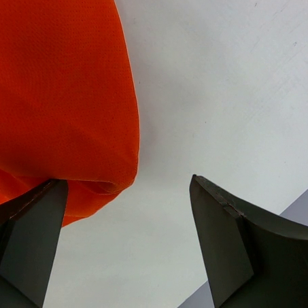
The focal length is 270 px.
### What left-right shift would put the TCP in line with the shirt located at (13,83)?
Left: 0.053 meters.

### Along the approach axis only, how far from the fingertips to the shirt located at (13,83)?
0.020 meters.

